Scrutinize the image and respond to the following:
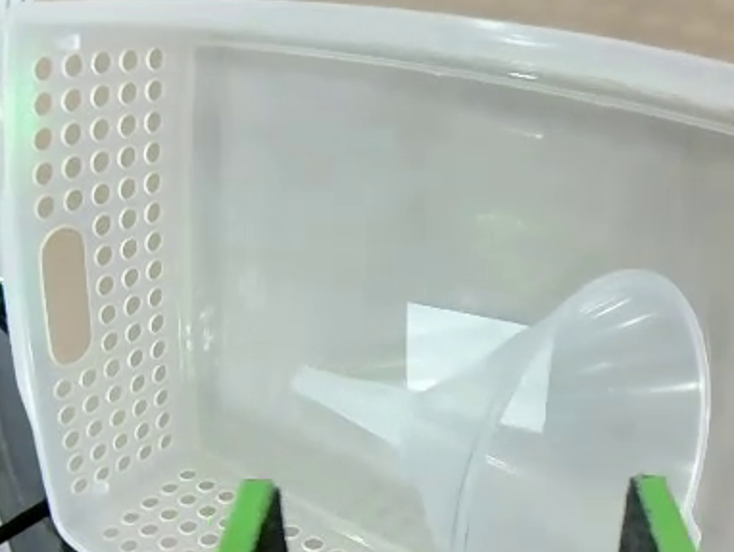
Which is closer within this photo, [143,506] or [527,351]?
[527,351]

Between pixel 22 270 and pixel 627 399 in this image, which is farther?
pixel 22 270

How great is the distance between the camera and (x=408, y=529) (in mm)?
257

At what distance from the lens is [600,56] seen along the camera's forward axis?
0.11 meters

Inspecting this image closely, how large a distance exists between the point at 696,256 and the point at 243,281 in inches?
6.59

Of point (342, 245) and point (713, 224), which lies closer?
point (713, 224)

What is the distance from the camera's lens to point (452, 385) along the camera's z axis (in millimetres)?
228

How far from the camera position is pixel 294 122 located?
23.6 cm

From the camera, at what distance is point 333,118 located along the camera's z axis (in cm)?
22.7

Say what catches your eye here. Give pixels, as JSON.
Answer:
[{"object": "clear funnel", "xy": [571, 464]}]

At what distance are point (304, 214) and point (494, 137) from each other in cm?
7.7

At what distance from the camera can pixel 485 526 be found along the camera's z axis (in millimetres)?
217

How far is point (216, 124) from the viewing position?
0.26 metres

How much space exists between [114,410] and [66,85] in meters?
0.13

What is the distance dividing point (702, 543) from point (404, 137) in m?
0.16

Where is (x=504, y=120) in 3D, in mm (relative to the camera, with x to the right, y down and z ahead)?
(39, -45, 195)

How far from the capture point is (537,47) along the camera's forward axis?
0.11 meters

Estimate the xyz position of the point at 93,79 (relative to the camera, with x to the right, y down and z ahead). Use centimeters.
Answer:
(-9.6, -6.9, 22.5)
